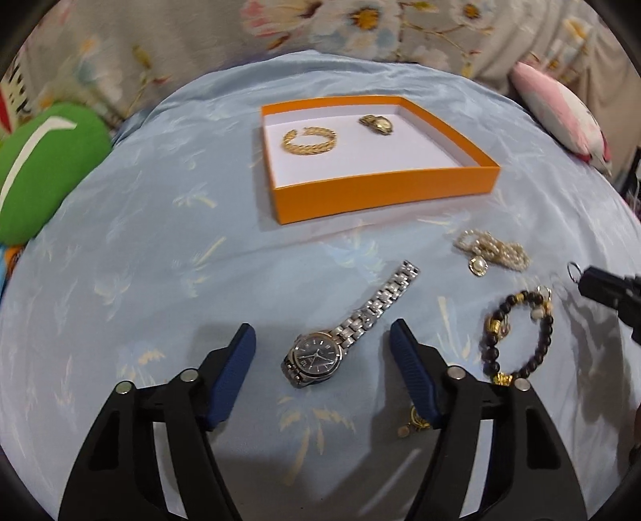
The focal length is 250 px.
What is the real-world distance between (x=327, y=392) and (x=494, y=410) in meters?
0.073

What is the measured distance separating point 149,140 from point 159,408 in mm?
420

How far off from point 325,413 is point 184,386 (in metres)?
0.063

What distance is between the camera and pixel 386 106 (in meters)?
0.303

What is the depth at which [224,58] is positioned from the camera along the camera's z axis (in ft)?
1.165

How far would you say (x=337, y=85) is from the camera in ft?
1.204

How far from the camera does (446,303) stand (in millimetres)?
128

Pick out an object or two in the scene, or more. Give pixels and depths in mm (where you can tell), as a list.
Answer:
- silver watch (345, 337): 117 mm
- pink pillow (561, 116)
- orange tray (385, 188): 167 mm
- gold charm (415, 423): 89 mm
- small gold watch (377, 123): 263 mm
- green cushion (44, 168)

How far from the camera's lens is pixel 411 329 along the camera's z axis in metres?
0.120

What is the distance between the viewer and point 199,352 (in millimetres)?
115

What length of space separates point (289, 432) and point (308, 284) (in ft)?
0.264

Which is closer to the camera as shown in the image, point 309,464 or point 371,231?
point 309,464

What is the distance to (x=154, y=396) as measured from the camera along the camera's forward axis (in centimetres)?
6.2

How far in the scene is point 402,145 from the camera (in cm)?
24.8

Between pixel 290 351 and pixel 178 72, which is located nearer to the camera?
pixel 290 351

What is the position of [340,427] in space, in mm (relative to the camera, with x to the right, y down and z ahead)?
(9, 75, 92)

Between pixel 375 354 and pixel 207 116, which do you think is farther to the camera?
pixel 207 116

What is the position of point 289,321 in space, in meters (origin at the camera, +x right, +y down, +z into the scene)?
(-0.017, 0.032, 0.126)
